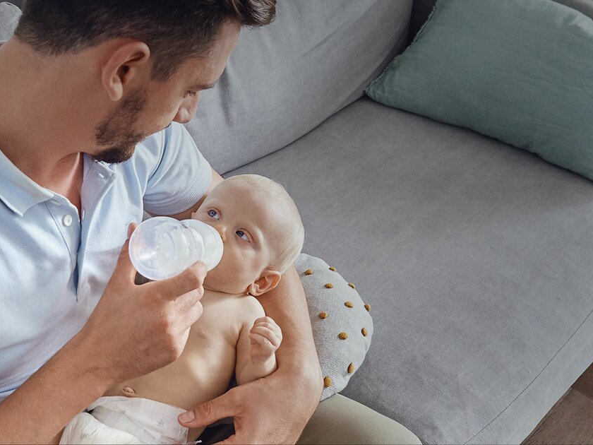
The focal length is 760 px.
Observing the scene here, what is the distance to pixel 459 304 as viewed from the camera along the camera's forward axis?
1584 millimetres

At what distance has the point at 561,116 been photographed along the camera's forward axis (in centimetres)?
189

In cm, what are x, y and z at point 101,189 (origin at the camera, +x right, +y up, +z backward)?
(-28, 5, -112)

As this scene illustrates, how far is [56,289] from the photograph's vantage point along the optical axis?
107cm

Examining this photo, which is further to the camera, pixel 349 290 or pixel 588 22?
pixel 588 22

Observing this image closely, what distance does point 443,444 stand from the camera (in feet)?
4.38

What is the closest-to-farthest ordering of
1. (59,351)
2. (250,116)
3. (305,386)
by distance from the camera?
(59,351) < (305,386) < (250,116)

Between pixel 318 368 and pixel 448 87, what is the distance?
1076mm

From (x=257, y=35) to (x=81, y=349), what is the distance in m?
1.09

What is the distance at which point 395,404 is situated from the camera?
1388 mm

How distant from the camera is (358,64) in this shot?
2.13 meters

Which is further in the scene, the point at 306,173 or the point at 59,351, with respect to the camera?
the point at 306,173

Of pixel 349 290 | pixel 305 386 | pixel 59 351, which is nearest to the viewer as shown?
pixel 59 351

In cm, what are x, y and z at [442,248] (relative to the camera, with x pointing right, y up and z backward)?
(34, -6, -172)

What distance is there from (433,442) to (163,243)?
639 mm

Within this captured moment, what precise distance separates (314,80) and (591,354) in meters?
0.97

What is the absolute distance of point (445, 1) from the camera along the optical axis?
213cm

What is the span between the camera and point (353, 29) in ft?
6.77

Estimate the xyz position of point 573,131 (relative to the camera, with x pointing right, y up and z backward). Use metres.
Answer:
(0.70, 0.23, -1.88)

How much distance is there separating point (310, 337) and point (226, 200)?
270 millimetres

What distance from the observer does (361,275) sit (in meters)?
1.65

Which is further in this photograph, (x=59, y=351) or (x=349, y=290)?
(x=349, y=290)

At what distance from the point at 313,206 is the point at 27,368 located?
34.6 inches
